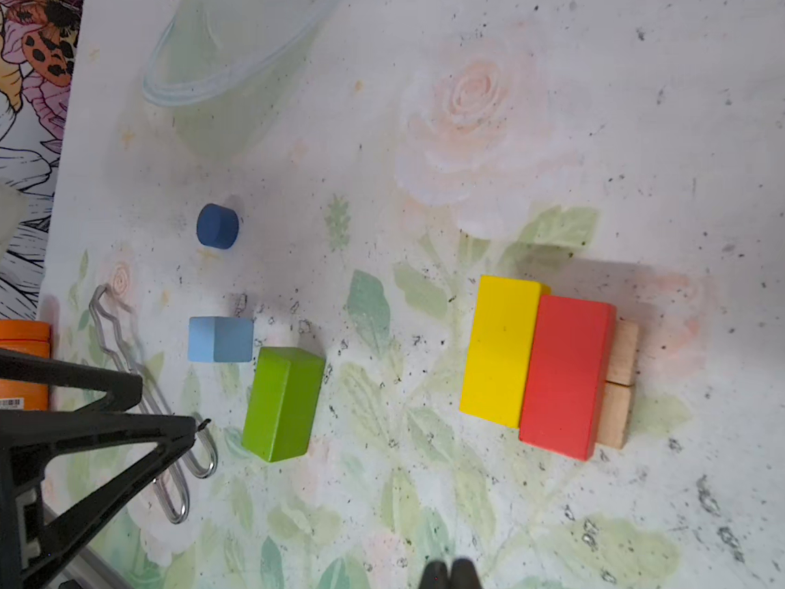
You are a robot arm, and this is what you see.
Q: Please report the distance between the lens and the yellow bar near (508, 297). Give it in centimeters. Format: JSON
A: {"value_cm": 20.5}
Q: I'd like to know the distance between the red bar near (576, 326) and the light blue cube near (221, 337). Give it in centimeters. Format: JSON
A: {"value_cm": 24.2}
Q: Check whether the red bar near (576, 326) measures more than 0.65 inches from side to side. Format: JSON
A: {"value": true}
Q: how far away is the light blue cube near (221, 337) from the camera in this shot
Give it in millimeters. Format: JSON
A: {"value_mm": 313}
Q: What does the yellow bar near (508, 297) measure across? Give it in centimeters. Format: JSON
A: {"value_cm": 2.8}
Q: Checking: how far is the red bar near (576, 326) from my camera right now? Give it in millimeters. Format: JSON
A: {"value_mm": 189}
